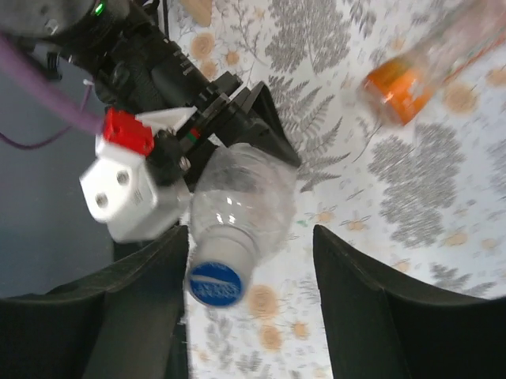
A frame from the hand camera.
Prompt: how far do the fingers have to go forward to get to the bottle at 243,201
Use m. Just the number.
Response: 0.022

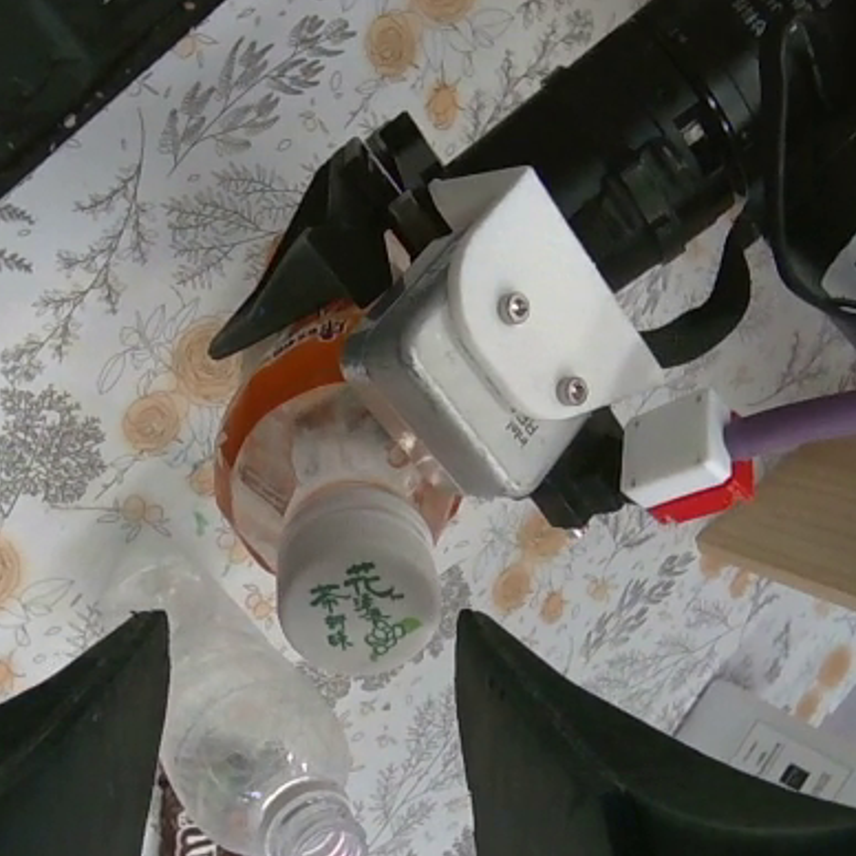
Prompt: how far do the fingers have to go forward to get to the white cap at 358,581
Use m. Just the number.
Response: 0.009

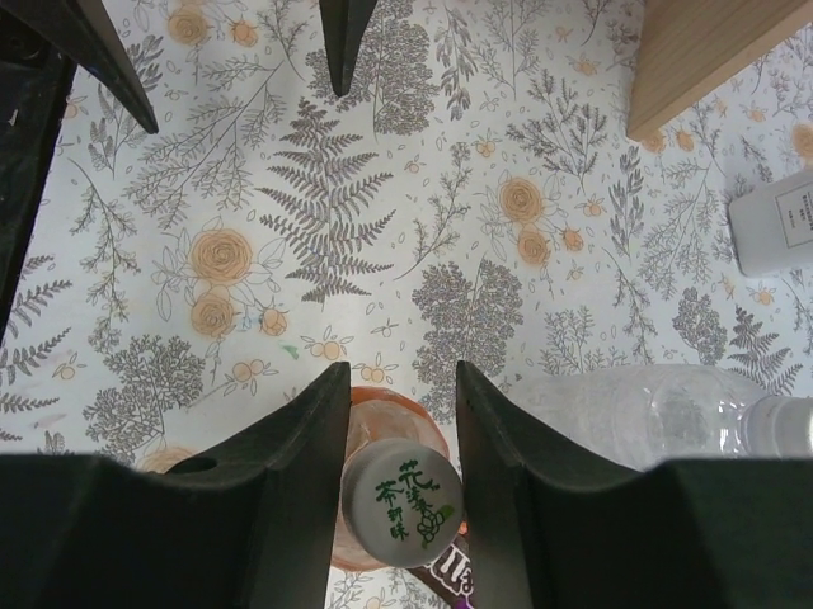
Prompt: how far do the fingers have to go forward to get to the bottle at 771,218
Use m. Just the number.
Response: 0.257

